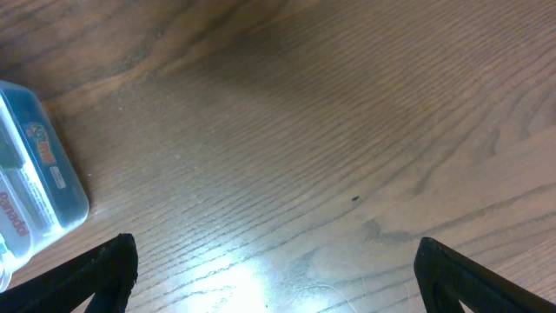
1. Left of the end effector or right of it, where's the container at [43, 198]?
Left.
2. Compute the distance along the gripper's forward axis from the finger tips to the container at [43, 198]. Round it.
The container at [43, 198] is 0.08 m ahead.
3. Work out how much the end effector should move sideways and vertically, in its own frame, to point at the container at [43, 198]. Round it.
Shift 0.15 m left and 0.03 m down.
